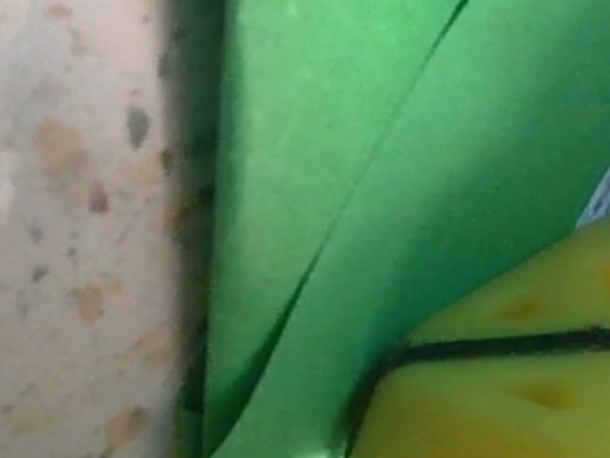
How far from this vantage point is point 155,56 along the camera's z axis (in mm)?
51

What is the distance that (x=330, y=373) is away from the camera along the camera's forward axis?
0.246 feet

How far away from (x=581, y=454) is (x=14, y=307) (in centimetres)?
4.2

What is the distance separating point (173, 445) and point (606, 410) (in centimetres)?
3.4

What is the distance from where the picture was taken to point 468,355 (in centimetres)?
8.0

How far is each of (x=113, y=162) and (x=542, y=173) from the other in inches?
1.89

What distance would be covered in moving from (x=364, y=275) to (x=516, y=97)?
0.065ft

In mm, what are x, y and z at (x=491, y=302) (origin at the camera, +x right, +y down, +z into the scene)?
(18, 7, 87)

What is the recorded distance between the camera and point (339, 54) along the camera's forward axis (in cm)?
5.9

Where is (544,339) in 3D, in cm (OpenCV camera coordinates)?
(2.1, 1.0, 8.0)

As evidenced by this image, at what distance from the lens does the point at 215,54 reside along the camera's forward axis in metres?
0.054

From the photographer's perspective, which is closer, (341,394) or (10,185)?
(10,185)

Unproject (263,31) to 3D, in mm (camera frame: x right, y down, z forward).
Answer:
(-2, -12, 54)

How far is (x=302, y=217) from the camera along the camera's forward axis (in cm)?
6.3

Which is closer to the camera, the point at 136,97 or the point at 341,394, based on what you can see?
the point at 136,97

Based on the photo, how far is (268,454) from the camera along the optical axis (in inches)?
2.92

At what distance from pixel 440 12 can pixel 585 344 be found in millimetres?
33

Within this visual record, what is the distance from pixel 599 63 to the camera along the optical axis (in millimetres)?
84

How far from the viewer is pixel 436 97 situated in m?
0.068
